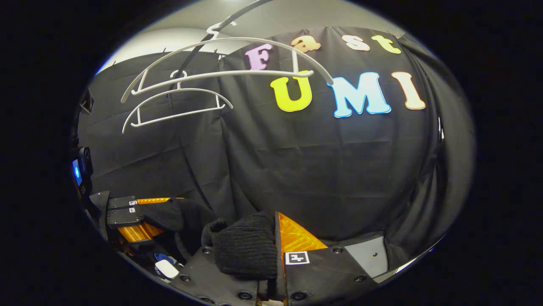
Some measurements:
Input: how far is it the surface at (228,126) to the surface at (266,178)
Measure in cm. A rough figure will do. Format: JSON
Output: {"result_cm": 55}
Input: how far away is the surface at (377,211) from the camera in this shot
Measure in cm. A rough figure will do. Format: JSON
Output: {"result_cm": 60}
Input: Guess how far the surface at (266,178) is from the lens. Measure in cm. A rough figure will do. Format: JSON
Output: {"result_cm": 93}
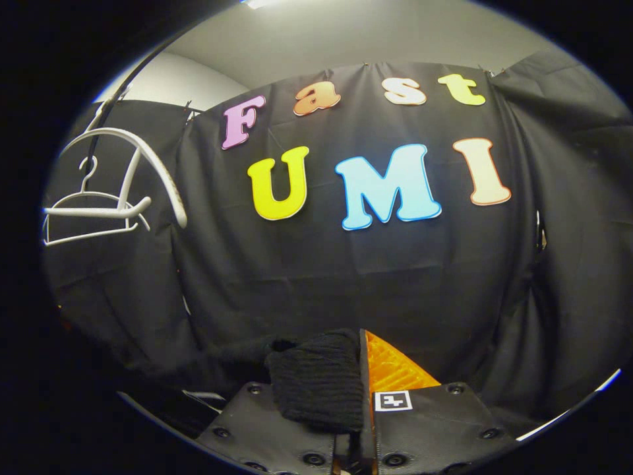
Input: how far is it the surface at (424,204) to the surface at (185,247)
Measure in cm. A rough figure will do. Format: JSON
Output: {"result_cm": 104}
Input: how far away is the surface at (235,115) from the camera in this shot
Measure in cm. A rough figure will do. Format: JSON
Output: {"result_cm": 88}
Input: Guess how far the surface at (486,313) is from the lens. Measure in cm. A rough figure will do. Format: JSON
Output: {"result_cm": 51}
